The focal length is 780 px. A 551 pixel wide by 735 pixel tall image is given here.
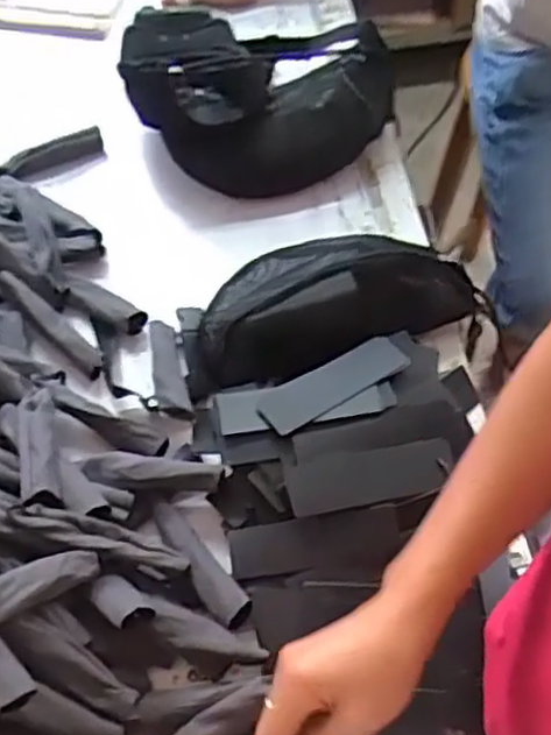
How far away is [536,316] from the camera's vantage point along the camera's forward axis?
1.208 meters

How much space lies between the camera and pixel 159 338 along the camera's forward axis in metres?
0.849

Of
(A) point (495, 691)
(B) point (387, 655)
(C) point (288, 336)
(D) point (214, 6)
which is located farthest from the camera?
(D) point (214, 6)

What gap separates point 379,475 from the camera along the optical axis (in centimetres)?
68.4

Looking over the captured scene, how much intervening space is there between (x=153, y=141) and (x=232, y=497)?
20.53 inches

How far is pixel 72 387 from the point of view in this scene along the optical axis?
31.83 inches

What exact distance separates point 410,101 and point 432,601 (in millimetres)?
1609

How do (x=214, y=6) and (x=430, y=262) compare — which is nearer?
(x=430, y=262)

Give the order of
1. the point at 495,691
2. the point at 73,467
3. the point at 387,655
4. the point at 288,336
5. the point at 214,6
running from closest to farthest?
the point at 387,655, the point at 495,691, the point at 73,467, the point at 288,336, the point at 214,6

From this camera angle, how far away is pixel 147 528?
732mm

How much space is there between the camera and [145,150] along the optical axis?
104.6 cm

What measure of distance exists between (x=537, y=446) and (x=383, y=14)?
1.782 meters

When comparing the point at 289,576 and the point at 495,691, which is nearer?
the point at 495,691

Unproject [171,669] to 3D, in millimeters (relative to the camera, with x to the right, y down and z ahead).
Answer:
(-93, 268, 660)

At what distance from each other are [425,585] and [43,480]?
0.362 m

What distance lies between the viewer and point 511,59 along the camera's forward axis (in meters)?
1.128

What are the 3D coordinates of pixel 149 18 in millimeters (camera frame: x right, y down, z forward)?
(-161, -439, 1101)

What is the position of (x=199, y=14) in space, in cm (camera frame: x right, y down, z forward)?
(-9.9, -45.5, 112.9)

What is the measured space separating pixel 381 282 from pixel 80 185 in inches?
17.05

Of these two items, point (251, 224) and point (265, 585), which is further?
point (251, 224)

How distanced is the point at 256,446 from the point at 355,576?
0.148 metres

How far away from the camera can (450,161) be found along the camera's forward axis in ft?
4.801

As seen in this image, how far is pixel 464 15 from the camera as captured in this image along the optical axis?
2.203 metres
